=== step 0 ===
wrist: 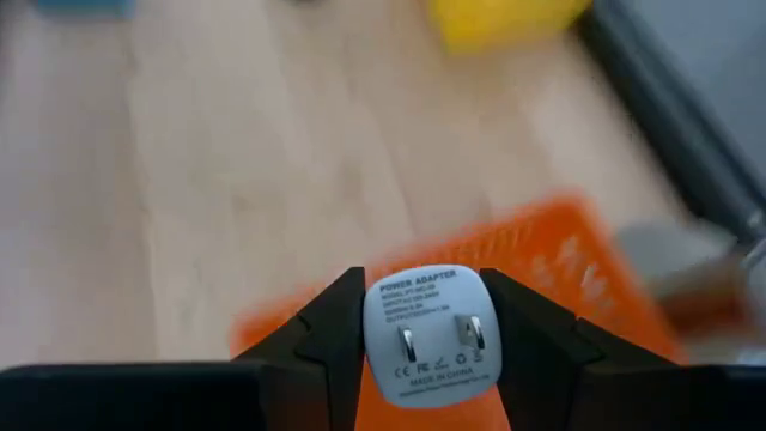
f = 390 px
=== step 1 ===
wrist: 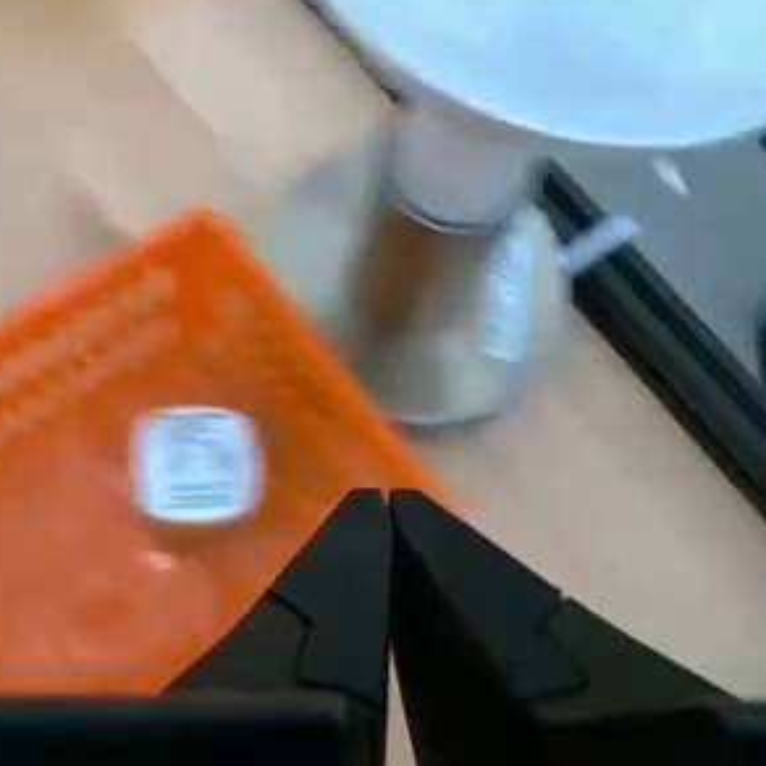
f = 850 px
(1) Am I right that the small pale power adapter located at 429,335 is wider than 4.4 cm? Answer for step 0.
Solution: No.
